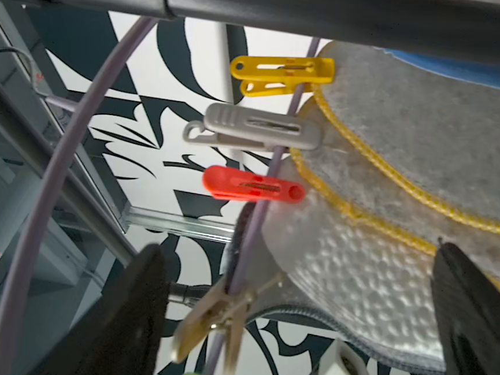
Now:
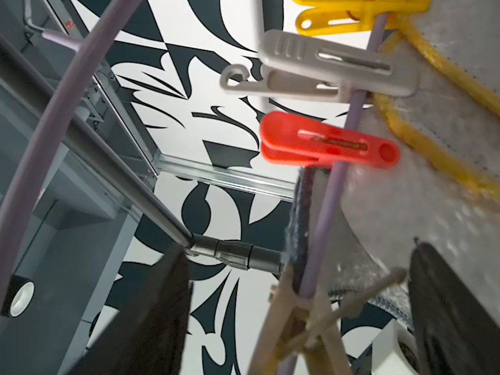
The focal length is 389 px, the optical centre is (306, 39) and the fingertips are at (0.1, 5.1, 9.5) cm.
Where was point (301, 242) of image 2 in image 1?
[233, 257]
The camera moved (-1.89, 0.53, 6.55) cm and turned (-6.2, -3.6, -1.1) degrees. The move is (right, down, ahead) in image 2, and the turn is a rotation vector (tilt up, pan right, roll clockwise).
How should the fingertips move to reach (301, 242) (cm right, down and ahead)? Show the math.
Same point in image 1: (233, 257)
Lens distortion: small, but non-square pixels can throw off triangulation
Depth ≈ 11.1 cm
Right of the camera ≈ -0.1 cm
Down from the camera ≈ 5.4 cm
From the fingertips = (right, down, depth) − fingertips = (-0.1, 5.4, 11.1) − (0.1, 5.1, 9.5) = (-0.2, 0.3, 1.6) cm
If I closed now, would that point be between the fingertips? maybe
